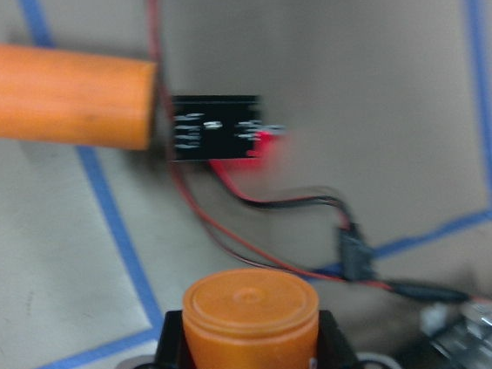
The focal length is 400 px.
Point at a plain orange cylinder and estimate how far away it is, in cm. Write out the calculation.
Pixel: (37, 94)
Edge pixels: (54, 142), (63, 50)
Apparent span = √((63 − 54)² + (142 − 50)²) = 92 px
Physical span ≈ 4.3 cm
Distance = focal length × physical span / apparent span = 400 × 4.3 / 92 = 18.7 cm
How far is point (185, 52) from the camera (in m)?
0.23
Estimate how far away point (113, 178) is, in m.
0.24
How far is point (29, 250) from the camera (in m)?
0.25
